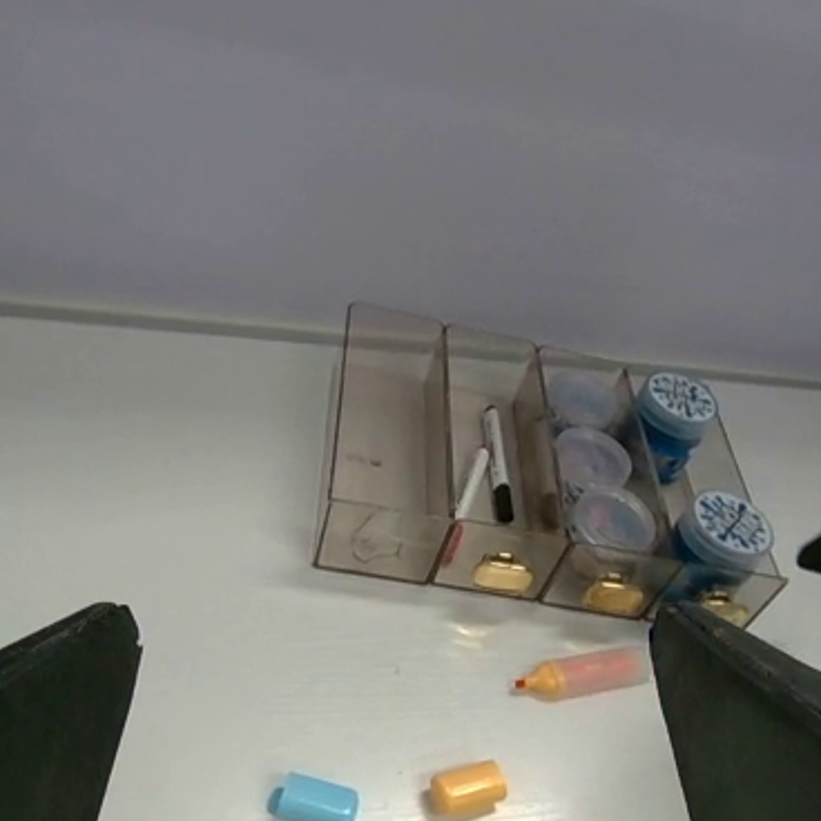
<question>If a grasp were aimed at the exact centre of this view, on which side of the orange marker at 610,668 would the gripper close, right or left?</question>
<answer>left</answer>
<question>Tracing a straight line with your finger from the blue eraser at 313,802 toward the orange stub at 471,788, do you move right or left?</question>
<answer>right</answer>
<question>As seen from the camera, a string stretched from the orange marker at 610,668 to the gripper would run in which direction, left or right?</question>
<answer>left</answer>
